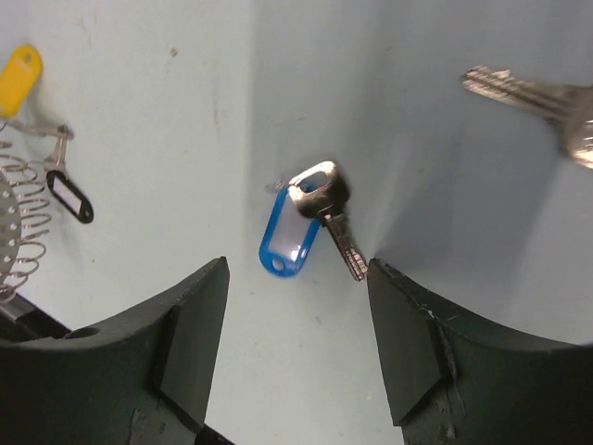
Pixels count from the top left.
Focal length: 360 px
**Question:** Is the tool tip left of the yellow-tagged key? True or false?
**Answer:** false

**Question:** Question for the scene: gripper goes 75 mm ahead in its facing direction — is the yellow-tagged key still beyond it? True or false?
**Answer:** true

